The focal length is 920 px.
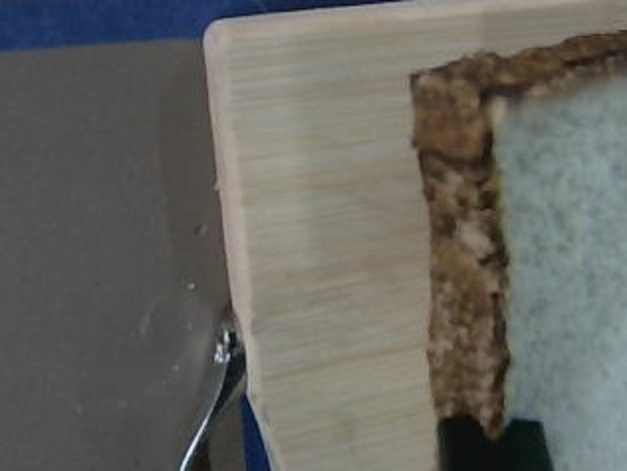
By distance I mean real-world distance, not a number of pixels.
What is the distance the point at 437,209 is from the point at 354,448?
81 mm

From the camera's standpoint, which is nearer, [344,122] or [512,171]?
[512,171]

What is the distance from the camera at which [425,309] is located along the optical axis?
206 mm

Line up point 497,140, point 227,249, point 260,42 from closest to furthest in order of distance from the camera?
point 497,140 < point 260,42 < point 227,249

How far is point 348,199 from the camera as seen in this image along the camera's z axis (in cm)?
19.4

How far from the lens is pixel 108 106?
0.189 m

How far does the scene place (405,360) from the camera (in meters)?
0.209

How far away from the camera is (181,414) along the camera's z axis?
214 millimetres

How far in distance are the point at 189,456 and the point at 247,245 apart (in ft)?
0.180

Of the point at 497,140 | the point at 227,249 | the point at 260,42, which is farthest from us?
the point at 227,249

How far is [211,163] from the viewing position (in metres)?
0.198

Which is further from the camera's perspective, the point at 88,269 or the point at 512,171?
the point at 88,269

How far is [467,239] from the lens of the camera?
0.146 meters

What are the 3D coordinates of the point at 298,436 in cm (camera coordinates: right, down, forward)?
(-0.3, 4.3, 20.8)

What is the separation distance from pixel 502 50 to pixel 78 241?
0.097 m

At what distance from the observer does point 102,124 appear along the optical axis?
190 mm

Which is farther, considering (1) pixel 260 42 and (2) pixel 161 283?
(2) pixel 161 283

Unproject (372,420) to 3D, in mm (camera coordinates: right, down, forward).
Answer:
(13, 41, 211)

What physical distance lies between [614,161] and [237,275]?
0.269ft

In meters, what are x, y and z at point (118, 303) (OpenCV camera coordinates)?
(-0.041, 0.014, 0.202)

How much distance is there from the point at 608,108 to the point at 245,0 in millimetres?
78

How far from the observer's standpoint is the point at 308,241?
0.194 m

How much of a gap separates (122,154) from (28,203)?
0.020 meters
